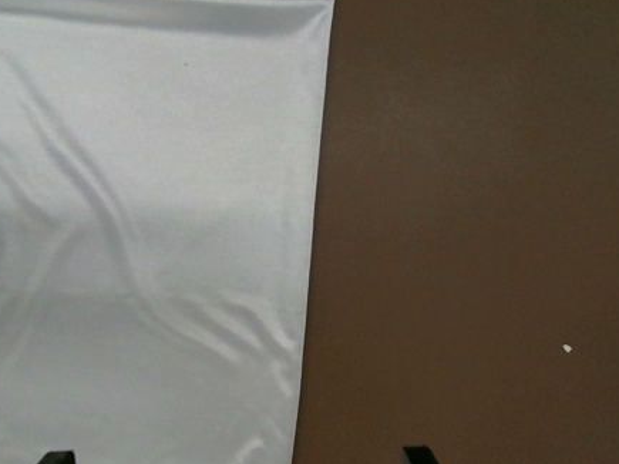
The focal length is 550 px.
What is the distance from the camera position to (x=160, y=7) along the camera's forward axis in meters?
0.571

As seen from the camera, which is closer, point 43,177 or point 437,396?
point 43,177

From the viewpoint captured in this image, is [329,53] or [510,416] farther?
[510,416]

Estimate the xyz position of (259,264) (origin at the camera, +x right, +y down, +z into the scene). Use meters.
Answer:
(-0.056, 0.036, 0.610)

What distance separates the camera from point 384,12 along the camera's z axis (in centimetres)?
58.5

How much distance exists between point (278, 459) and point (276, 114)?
1.297 feet

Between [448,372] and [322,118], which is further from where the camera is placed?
[448,372]

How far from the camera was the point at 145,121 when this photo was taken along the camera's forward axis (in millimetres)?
585

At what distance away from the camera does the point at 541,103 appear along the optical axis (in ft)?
1.984

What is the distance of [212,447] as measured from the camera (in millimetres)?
633

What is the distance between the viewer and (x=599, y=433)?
0.654 metres

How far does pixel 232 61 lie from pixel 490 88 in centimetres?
27.4

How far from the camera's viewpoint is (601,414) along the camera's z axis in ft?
2.137

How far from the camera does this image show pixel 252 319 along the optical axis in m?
0.617

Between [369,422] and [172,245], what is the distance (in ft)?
1.001

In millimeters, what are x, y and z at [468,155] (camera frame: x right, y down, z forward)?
(171, -81, 608)

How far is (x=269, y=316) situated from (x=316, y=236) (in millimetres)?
104

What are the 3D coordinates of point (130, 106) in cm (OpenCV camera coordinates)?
(-19.1, -13.4, 58.2)

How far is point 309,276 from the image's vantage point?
0.614 m

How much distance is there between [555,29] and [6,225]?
626mm

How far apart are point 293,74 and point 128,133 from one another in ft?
0.613
